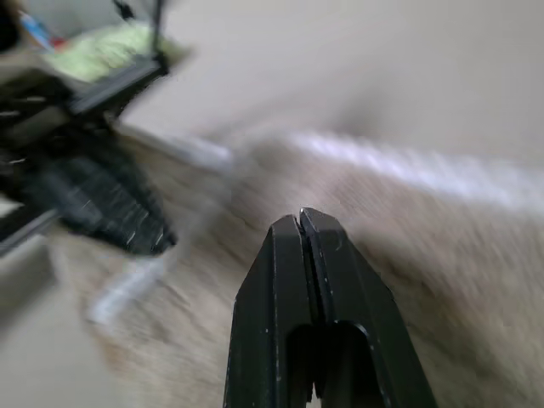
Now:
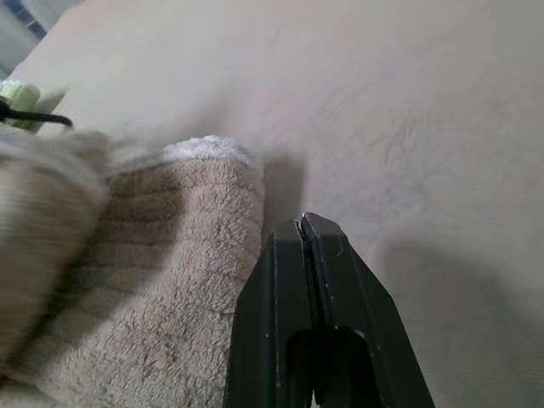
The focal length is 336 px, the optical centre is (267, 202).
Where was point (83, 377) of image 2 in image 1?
out of view
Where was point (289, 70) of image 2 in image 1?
[508, 104]
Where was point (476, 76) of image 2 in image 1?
out of view
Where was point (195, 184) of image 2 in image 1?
hidden
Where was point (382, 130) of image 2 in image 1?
out of view
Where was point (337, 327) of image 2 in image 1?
on the gripper
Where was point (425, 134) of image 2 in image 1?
out of view
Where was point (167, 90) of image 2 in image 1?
[313, 78]
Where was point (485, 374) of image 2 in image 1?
out of view
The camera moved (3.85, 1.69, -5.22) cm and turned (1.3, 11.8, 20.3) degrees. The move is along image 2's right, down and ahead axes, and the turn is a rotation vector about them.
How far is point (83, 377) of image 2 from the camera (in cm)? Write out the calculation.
Same point in image 1: out of view, so can't triangulate
Depth by eye ≈ 9.9 cm
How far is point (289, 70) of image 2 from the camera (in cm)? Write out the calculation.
Same point in image 1: (508, 104)
Lens distortion: small
With the camera's turn undone = (508, 104) rotated by (-1.3, -11.8, -20.3) degrees = (375, 64)
Shift in x = 375 − 289 = 86 px
Pixels from centre = 375 − 267 = 108 px
Depth = (focal length × move right − pixels from centre × move ahead) ÷ shift = (336 × 3.85 − 108 × (-5.22)) ÷ 86 = (1293.6 − (-563.76)) ÷ 86 = 1857.36 ÷ 86 = 21.6 cm
